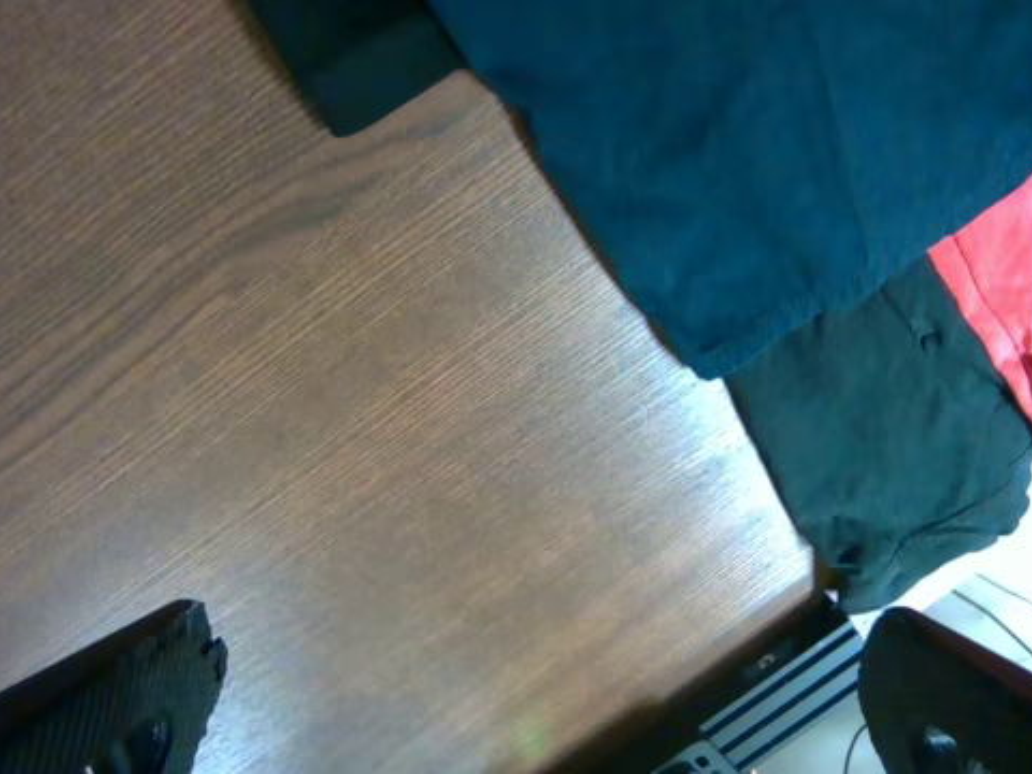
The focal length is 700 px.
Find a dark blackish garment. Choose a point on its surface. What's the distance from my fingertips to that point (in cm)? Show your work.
Where the fingertips would meet: pixel (536, 640), depth ≈ 9.5 cm
Dark blackish garment: pixel (899, 448), depth ≈ 34.2 cm
Forward = object depth - fingertip depth = 34.2 - 9.5 = 24.7 cm
Right of the fingertips ≈ 17.8 cm
Down from the fingertips ≈ -0.3 cm
Distance = sqrt(forward^2 + right^2 + down^2) = sqrt(24.7^2 + 17.8^2 + (-0.3)^2) = 30.4 cm
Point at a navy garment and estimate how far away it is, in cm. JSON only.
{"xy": [781, 138], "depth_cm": 25.9}
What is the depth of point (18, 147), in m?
0.225
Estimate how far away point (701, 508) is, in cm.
34.6
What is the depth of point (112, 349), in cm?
25.5
